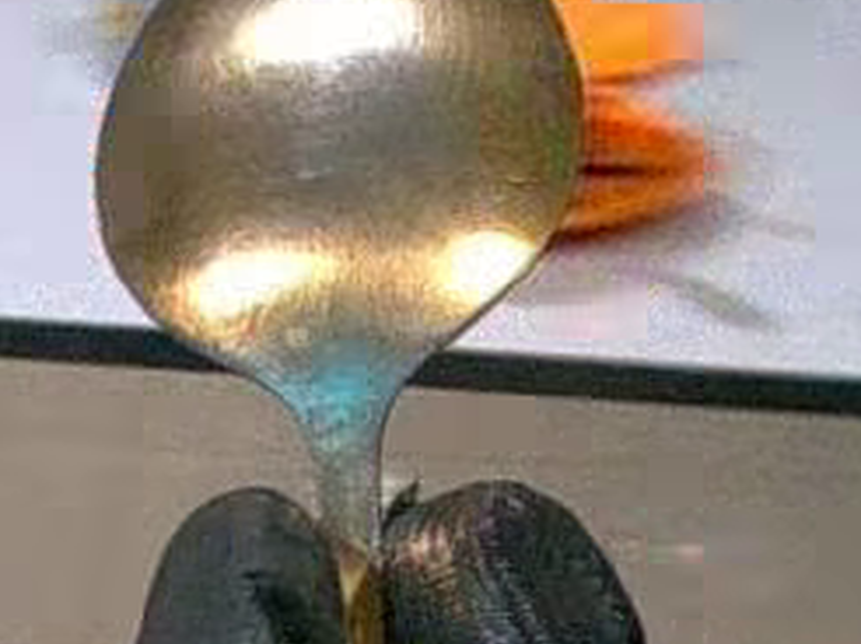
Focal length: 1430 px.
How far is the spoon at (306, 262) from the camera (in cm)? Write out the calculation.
Physical size ≈ 3.4 cm
Edge pixels: (98, 184), (468, 324)
Apparent size = √((468 − 98)² + (324 − 184)²) = 396 px
Distance = focal length × physical size ÷ apparent size = 1430 × 3.4 ÷ 396 = 12.3 cm
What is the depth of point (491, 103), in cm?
11.7
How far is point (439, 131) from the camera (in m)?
0.116
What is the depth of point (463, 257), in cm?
11.5
